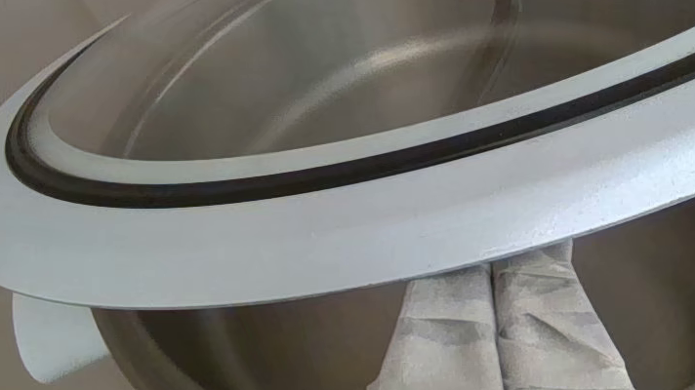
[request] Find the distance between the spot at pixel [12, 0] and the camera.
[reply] roughly 0.400 m
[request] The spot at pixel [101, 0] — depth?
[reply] roughly 0.416 m
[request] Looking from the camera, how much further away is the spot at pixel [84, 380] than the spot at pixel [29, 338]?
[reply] roughly 0.104 m
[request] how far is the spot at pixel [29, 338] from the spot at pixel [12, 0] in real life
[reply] roughly 0.233 m
